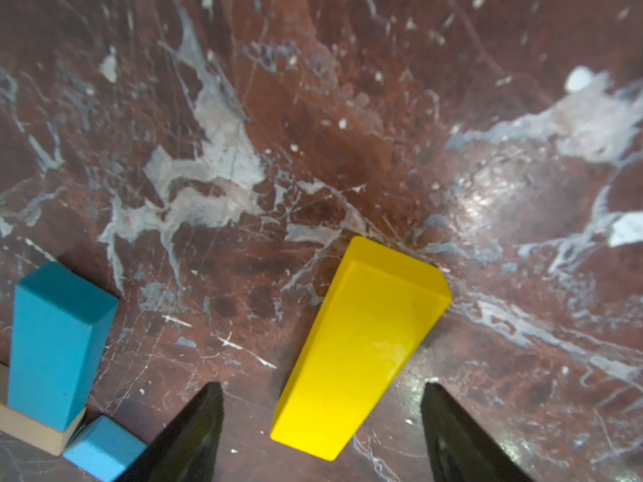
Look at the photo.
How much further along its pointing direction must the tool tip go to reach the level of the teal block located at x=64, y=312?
16 millimetres.
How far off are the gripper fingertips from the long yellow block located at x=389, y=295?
42 millimetres.
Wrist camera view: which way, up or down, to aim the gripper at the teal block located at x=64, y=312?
Up.
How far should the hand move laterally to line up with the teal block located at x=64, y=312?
Left: 95 millimetres.
